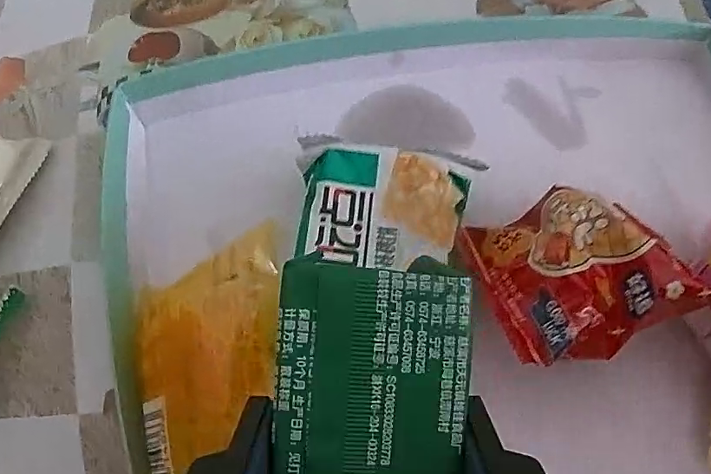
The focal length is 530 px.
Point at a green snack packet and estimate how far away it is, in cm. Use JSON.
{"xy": [375, 417], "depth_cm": 10.4}
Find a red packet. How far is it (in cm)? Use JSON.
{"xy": [579, 276], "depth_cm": 15.7}
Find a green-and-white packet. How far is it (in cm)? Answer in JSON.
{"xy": [387, 198], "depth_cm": 17.5}
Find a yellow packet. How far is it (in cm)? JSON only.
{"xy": [206, 337], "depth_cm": 14.8}
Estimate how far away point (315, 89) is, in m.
0.215
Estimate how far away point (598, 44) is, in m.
0.218
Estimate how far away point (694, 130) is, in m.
0.221
